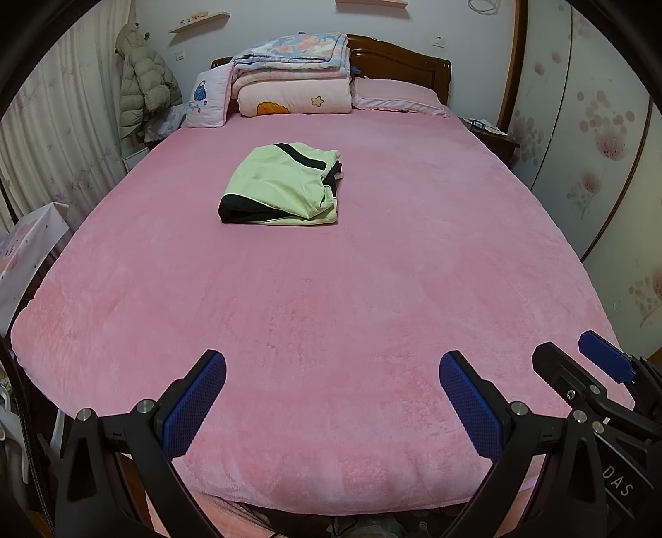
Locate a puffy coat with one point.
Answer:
(143,79)

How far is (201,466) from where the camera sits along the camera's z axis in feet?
0.728

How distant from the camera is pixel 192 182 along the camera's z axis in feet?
2.225

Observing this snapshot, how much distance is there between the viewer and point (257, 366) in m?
0.318

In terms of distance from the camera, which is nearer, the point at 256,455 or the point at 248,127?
the point at 256,455

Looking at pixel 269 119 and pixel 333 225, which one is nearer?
pixel 333 225

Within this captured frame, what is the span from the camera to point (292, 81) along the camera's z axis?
1007mm

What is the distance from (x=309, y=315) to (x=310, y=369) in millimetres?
86

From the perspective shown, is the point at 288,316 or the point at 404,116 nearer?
the point at 288,316

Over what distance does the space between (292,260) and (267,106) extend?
1.130 metres

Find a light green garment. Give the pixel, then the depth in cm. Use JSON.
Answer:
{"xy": [281, 186], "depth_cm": 54.2}

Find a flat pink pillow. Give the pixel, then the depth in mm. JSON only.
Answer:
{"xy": [393, 95], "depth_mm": 1230}

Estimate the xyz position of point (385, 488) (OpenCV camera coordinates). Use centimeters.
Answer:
(6.5, 23.6, 21.3)

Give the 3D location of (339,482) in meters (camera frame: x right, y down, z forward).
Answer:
(0.012, 0.227, 0.220)

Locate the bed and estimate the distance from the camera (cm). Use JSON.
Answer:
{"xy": [331, 315], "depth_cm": 37.4}

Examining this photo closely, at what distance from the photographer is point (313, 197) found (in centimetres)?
50.7

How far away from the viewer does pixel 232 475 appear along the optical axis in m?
0.219

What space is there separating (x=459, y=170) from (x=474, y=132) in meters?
0.965

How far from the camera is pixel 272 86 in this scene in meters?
1.018

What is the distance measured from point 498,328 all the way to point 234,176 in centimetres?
64.9

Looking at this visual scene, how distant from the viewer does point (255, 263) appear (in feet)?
1.460
